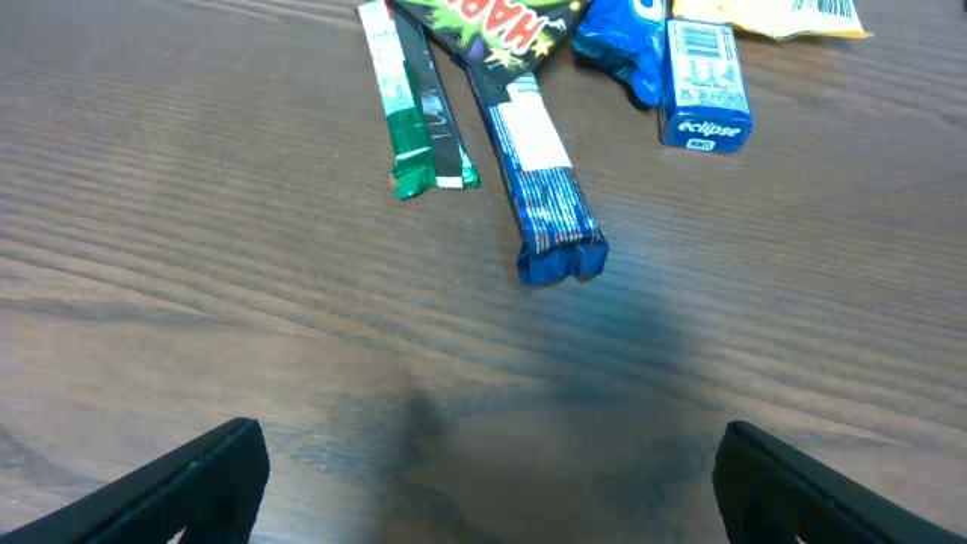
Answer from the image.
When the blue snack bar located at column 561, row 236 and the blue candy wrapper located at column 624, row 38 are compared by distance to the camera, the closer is the blue snack bar.
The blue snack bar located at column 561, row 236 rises 2.1 cm from the table.
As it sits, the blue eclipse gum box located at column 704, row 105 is 2.3 cm tall.
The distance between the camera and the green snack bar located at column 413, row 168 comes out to 21.9 cm.
